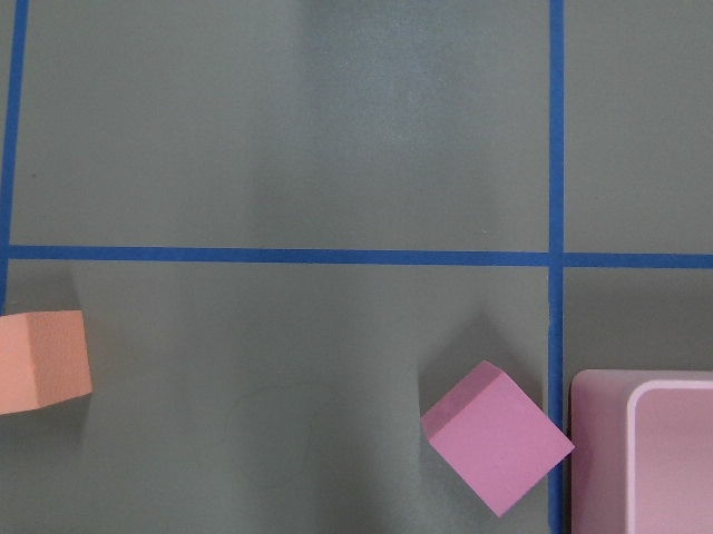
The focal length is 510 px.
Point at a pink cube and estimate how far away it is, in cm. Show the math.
Location: (495, 435)
Edge pixels: (450, 389), (537, 483)
Span in the image = √((537 - 450)² + (483 - 389)²) = 128 px
Real span ≈ 7.8 cm
Distance = focal length · real span / span in the image = 510 · 7.8 / 128 = 31.1 cm
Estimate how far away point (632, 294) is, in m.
0.356
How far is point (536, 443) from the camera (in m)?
0.295
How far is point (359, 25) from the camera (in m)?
0.375
